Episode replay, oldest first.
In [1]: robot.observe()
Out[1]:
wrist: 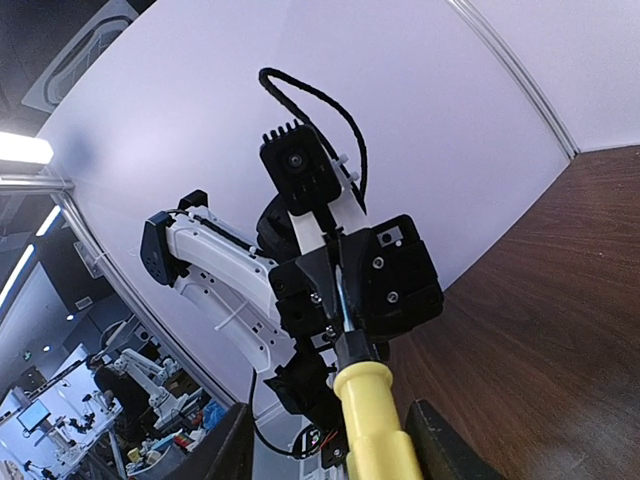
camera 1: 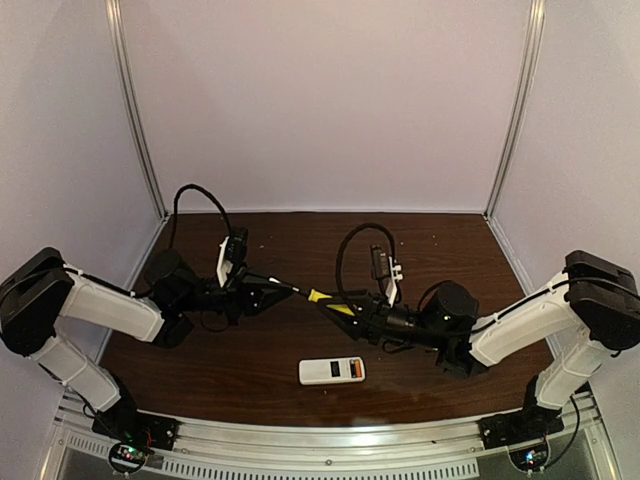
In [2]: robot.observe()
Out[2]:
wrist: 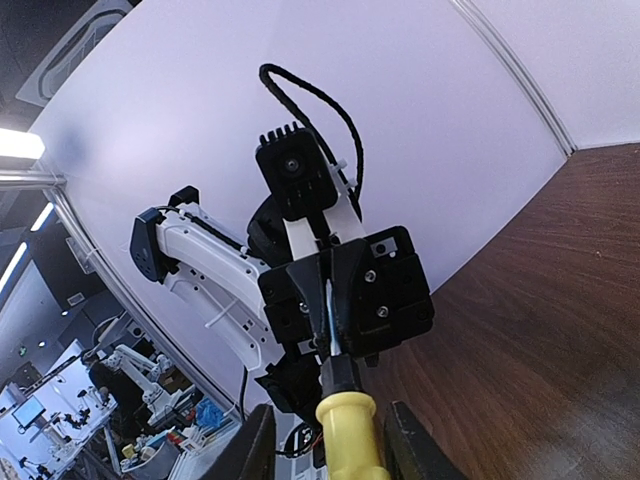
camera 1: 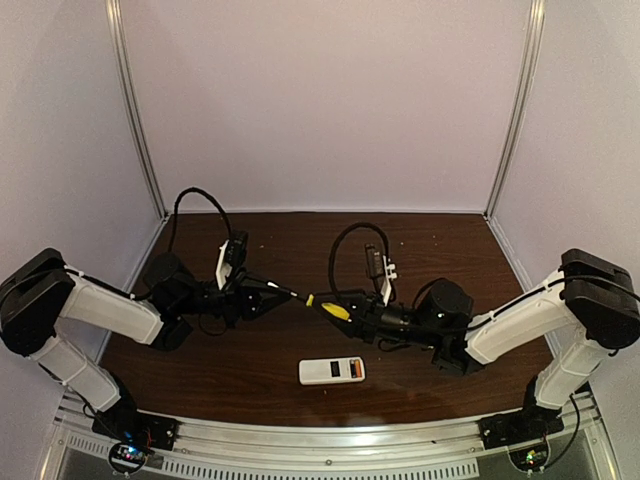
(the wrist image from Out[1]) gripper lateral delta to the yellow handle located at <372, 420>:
Right 0.011 m
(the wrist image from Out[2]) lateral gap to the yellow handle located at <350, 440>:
Right 0.005 m
